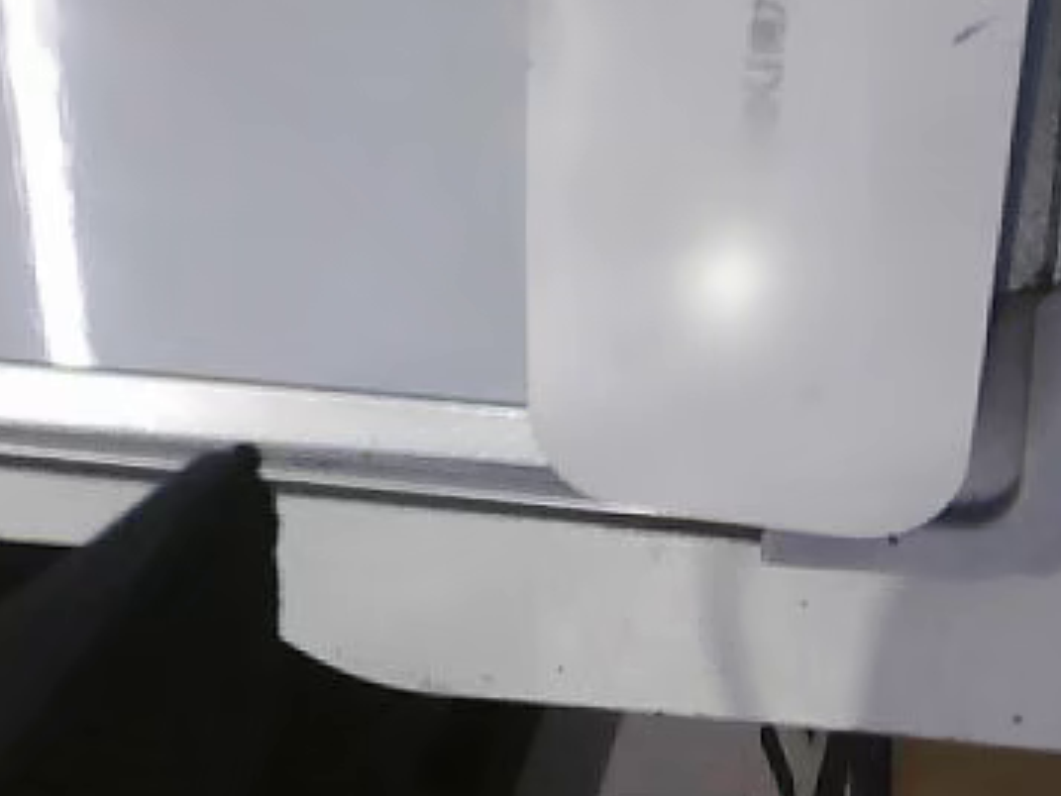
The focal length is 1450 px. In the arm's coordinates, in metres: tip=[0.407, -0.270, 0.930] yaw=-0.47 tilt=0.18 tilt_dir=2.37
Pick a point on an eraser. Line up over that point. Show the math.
Eraser: pixel (783, 16)
Where the gripper would land: (762, 238)
Error right in the image ~ 0.003 m
Error up in the image ~ 0.028 m
Image right, in the arm's axes = (cos(yaw), sin(yaw)) = (cos(-0.47), sin(-0.47)) = (0.892, -0.453)
Image up, in the arm's axes = (-sin(yaw), cos(yaw)) = (0.453, 0.892)
Move = error right * image right + error up * image up = 0.003 * (0.892, -0.453) + 0.028 * (0.453, 0.892) = (0.015, 0.024) m
Goal = tip + move = (0.407, -0.270) + (0.015, 0.024) = (0.422, -0.246) m
Length of the move = sqrt(0.015**2 + 0.024**2) = 0.028 m
Lined up to begin with (within 0.02 m)? 0.028 >= 0.02, so no
